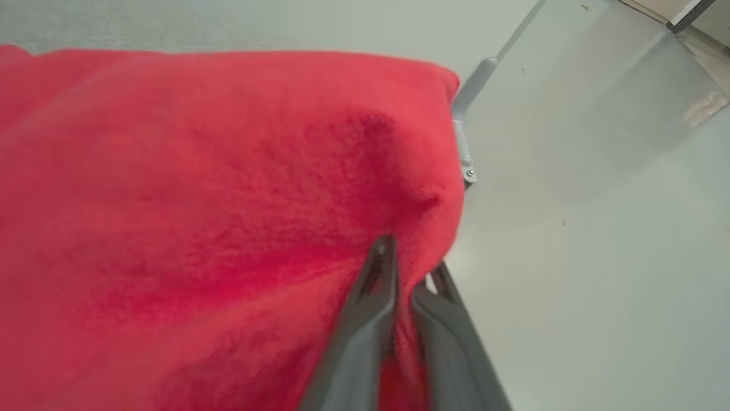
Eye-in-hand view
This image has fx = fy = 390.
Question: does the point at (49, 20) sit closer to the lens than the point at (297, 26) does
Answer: Yes.

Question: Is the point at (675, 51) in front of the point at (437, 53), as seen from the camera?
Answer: No.

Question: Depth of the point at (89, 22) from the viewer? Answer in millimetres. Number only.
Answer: 266

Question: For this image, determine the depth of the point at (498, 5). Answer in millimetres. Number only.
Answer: 710

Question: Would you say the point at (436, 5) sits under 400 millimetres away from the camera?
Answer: No.

